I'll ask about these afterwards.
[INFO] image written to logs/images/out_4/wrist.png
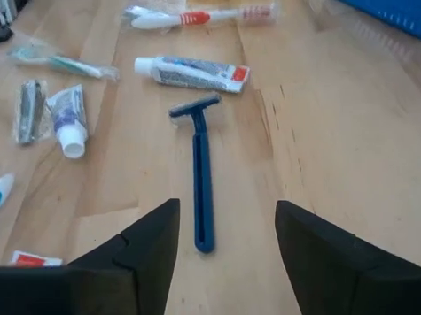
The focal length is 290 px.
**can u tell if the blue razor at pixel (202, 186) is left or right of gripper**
left

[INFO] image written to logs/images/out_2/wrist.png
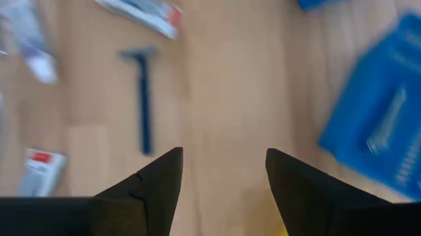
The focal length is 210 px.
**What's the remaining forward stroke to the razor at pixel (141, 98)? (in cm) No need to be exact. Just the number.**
13

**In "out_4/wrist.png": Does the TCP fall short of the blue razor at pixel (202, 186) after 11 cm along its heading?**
no

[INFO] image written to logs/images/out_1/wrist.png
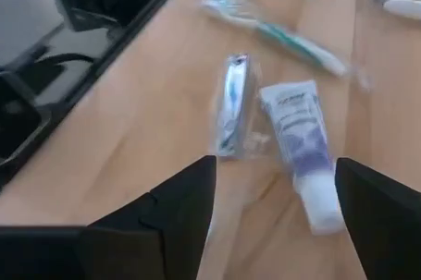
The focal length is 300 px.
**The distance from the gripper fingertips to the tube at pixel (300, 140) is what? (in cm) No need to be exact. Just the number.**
4

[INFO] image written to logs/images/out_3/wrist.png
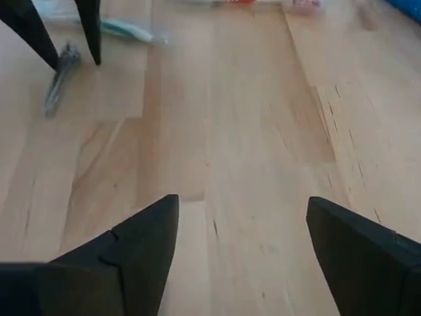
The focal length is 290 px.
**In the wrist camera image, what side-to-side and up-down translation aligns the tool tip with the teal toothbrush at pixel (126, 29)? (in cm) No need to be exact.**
10 left / 7 up

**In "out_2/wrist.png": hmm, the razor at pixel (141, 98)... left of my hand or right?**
left

